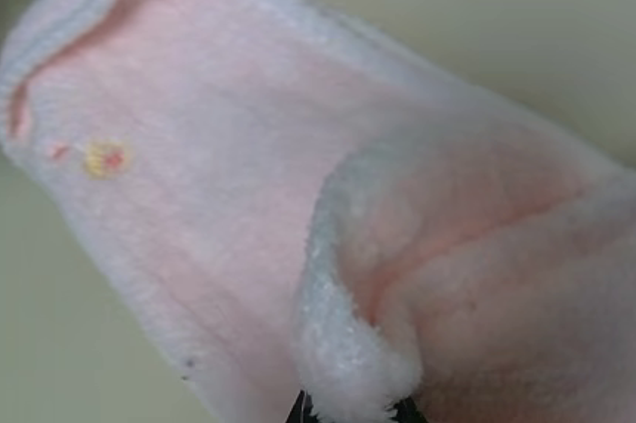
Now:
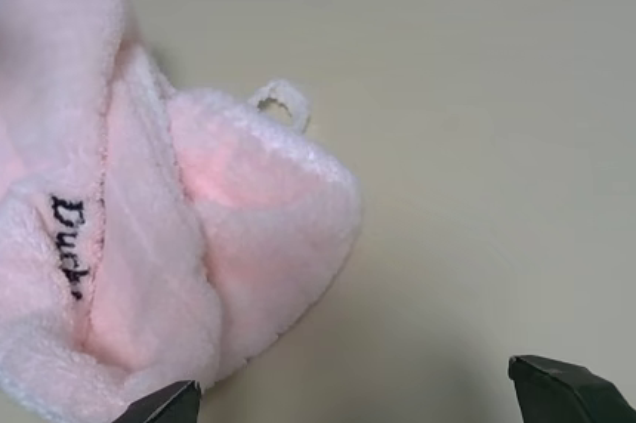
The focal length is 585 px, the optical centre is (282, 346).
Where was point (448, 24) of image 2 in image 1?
out of view
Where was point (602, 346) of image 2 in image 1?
out of view
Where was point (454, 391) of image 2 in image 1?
out of view
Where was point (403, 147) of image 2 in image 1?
out of view
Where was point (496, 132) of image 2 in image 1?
out of view
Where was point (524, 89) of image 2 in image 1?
out of view
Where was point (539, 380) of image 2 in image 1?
on the gripper
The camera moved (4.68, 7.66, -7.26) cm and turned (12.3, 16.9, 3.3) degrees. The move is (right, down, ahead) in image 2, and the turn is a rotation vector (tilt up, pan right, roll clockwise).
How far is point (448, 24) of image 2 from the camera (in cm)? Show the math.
Match in image 1: out of view, so can't triangulate
Estimated depth: about 26.4 cm
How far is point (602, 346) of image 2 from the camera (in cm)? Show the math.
Match in image 1: out of view, so can't triangulate
Estimated depth: about 18.2 cm
